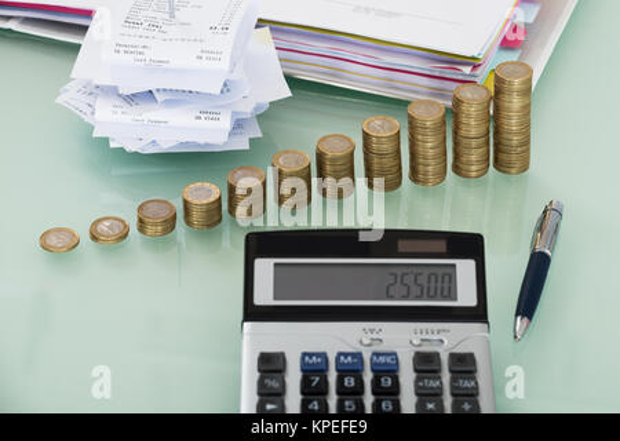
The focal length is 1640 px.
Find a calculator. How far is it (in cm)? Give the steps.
Pixel: (365, 324)
Opposite edges: (244, 321), (487, 327)
Apparent size = √((487 - 244)² + (327 - 321)²) = 243 px
Real size ≈ 12.6 cm
Distance from the camera = focal length · real size / apparent size = 1640 · 12.6 / 243 = 85.0 cm
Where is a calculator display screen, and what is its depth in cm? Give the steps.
Pixel: (365, 281)
Opposite edges: (273, 281), (455, 283)
Apparent size = √((455 - 273)² + (283 - 281)²) = 182 px
Real size ≈ 9.5 cm
Distance from the camera = focal length · real size / apparent size = 1640 · 9.5 / 182 = 85.6 cm
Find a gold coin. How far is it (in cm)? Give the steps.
Pixel: (59, 240)
Opposite edges: (39, 241), (79, 239)
Apparent size = √((79 - 39)² + (241 - 239)²) = 40 px
Real size ≈ 2.3 cm
Distance from the camera = focal length · real size / apparent size = 1640 · 2.3 / 40 = 94.3 cm
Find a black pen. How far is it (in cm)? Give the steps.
Pixel: (538, 266)
Opposite edges: (517, 341), (555, 201)
Apparent size = √((555 - 517)² + (341 - 201)²) = 145 px
Real size ≈ 8.0 cm
Distance from the camera = focal length · real size / apparent size = 1640 · 8.0 / 145 = 90.5 cm
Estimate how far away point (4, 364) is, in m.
0.865
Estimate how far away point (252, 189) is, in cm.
94.8
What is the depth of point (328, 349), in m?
0.840
